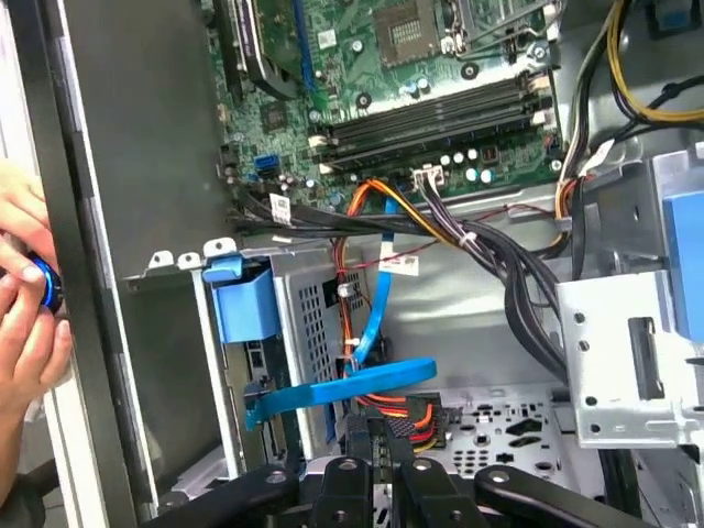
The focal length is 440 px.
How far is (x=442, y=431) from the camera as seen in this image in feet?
0.874

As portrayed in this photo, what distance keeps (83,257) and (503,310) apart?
0.860 feet

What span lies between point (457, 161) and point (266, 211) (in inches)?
5.03

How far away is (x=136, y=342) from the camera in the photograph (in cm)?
21.9

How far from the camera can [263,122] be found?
13.34 inches

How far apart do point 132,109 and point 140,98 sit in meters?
0.014

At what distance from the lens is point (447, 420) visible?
0.939 ft

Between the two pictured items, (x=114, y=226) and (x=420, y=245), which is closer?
(x=114, y=226)

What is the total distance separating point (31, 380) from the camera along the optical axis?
419mm

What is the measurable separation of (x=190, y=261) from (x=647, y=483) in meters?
0.219

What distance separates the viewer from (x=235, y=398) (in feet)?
0.683

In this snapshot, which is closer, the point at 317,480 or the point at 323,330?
the point at 317,480

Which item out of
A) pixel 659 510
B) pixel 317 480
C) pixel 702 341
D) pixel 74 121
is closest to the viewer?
pixel 317 480

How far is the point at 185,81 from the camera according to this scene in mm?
314

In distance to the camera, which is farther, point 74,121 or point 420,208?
point 420,208

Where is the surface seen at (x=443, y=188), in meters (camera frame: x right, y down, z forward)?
(0.064, -0.055, 0.298)

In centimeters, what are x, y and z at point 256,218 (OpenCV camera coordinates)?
(-6.1, -3.3, 29.0)

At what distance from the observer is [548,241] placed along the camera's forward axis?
295 mm

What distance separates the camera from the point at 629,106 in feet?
0.786

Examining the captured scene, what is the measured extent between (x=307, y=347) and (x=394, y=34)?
0.225 meters

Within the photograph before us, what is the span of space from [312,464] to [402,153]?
0.197m

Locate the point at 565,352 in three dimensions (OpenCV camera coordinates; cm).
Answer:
(7.7, 3.0, 15.5)

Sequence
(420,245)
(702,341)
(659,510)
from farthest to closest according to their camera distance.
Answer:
(420,245) → (659,510) → (702,341)
